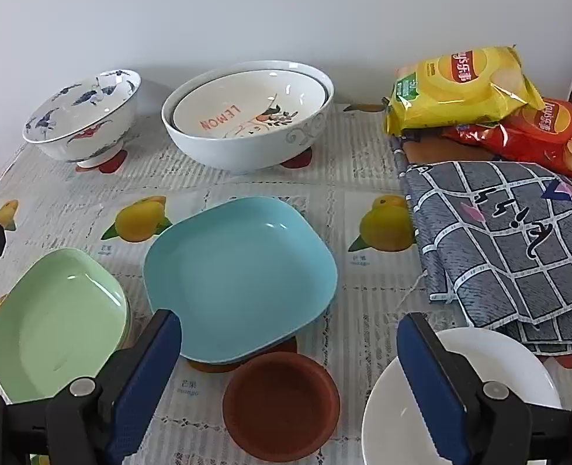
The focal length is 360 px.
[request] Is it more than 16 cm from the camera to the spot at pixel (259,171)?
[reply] Yes.
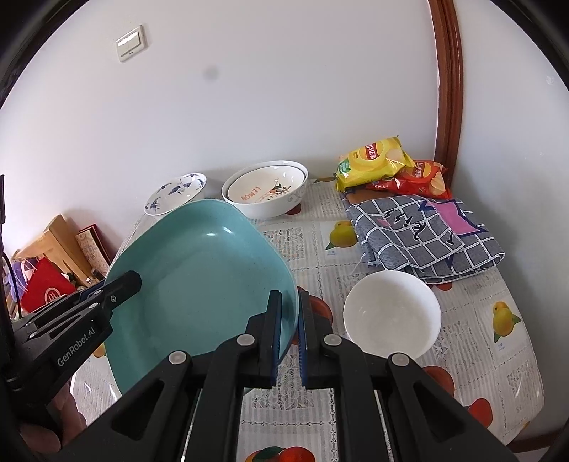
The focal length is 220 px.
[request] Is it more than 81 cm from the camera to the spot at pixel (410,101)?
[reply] No.
